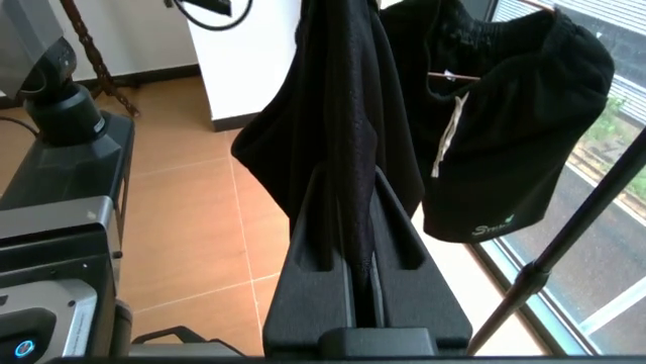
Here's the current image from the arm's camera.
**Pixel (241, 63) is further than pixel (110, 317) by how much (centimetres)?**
Estimated 138 cm.

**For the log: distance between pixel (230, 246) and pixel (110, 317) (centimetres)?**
Best guess: 96 cm.

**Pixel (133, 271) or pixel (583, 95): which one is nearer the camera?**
Pixel (583, 95) is the nearer one.

